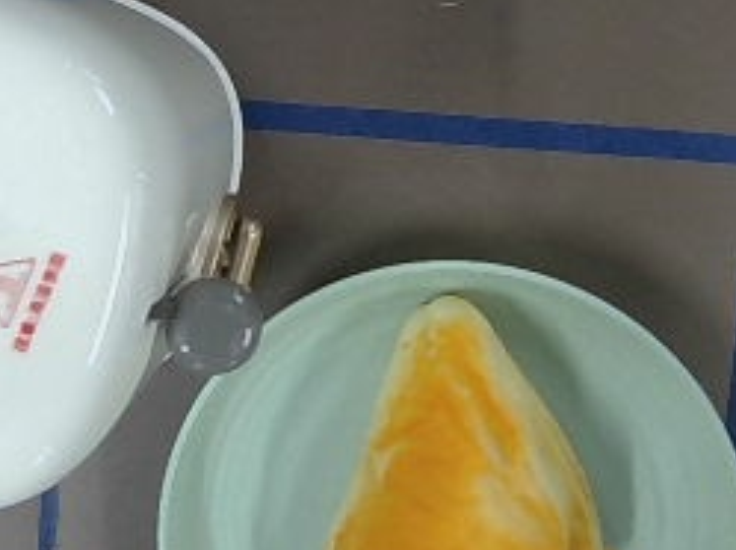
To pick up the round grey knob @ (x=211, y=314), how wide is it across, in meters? 0.023 metres
